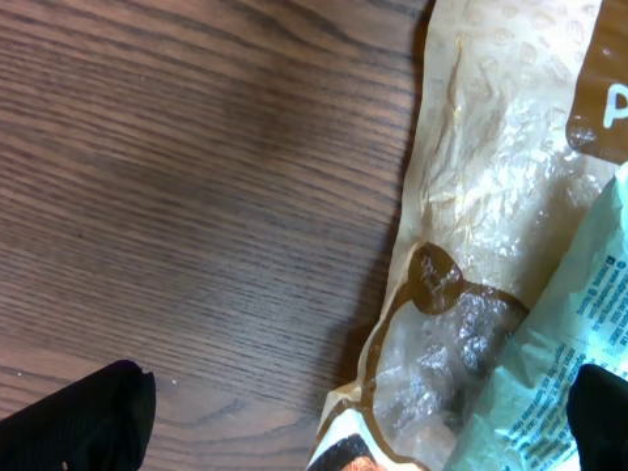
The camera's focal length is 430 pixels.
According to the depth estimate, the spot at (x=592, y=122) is one hundred nine millimetres from the camera.
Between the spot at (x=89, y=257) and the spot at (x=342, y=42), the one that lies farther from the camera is the spot at (x=89, y=257).
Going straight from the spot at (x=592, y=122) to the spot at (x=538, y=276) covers forty-five millimetres.
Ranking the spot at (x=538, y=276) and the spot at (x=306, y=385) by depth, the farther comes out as the spot at (x=306, y=385).
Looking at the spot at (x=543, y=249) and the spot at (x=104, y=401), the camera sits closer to the spot at (x=104, y=401).
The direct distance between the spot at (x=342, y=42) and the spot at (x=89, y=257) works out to one hundred twenty-six millimetres.
